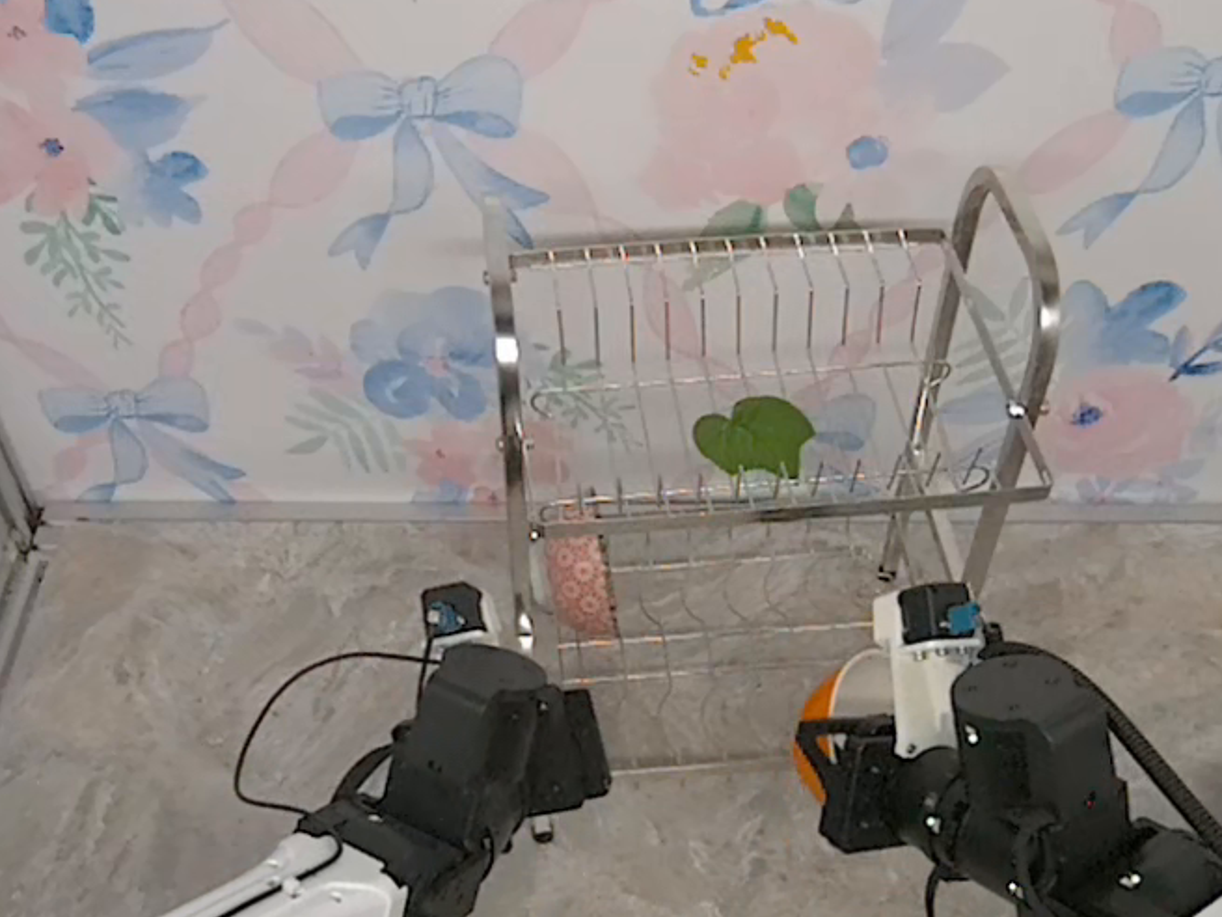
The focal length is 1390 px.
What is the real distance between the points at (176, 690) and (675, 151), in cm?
56.6
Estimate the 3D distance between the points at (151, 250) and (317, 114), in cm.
18.2
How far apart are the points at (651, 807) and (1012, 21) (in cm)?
60.3
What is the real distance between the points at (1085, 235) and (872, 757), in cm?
54.4
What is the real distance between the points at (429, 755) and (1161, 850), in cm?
35.2
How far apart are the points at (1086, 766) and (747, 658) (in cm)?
51.5
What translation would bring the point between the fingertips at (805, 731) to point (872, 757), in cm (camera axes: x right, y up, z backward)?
2.0, -0.8, 10.5
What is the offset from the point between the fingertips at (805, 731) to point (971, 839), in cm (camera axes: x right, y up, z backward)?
6.1, -4.6, 14.9
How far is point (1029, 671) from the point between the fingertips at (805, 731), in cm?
20.3
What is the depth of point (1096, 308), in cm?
111.3
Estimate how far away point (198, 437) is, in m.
1.21
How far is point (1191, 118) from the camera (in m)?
0.99
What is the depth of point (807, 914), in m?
0.99
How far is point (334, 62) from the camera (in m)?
0.96
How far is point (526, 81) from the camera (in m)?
0.97
